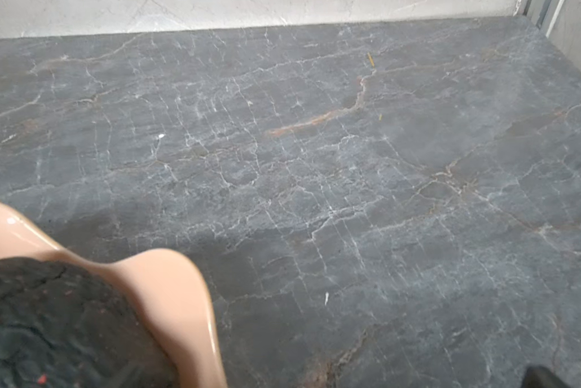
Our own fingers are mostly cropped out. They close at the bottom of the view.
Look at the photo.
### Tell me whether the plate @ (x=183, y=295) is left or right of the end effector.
left

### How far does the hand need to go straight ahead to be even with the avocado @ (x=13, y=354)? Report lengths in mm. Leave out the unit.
6

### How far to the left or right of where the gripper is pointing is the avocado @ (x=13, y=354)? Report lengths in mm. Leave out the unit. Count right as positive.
-88

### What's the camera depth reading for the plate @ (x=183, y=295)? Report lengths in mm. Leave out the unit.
133

